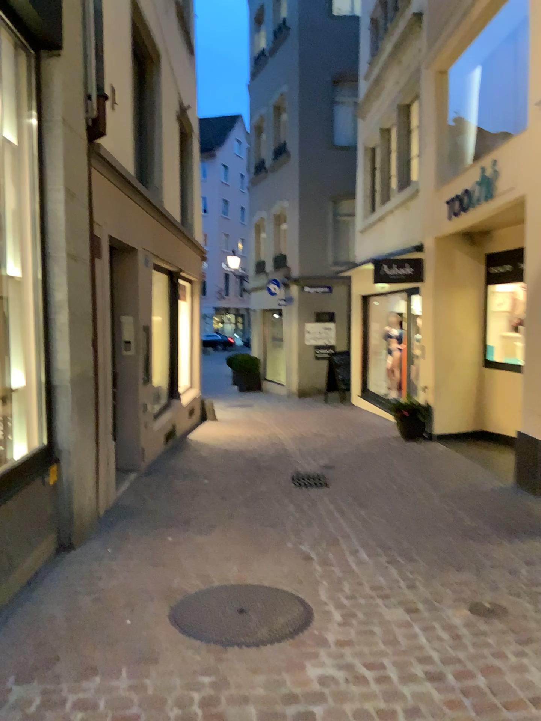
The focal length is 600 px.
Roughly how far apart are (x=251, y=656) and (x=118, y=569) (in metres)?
1.37

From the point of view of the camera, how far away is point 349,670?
251 cm

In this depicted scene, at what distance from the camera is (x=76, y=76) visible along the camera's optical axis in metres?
3.77

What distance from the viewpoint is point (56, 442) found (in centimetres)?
383

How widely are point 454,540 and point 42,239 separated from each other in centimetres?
348

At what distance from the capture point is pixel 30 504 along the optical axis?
11.2 feet

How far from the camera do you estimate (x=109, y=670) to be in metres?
2.50

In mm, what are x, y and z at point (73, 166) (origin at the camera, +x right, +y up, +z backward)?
(-1262, 1200, -3852)

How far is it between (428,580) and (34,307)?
296 cm

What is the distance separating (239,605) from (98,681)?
34.1 inches

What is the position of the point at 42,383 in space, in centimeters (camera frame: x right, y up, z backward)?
(-148, -20, -389)

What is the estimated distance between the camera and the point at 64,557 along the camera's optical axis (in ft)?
12.6

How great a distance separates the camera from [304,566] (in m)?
3.78

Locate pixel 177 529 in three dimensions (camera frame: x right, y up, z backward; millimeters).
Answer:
(-698, -1346, -4551)

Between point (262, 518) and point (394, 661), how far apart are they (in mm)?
2322

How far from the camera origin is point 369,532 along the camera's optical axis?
14.5 ft

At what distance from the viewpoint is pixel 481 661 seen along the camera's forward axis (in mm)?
2545
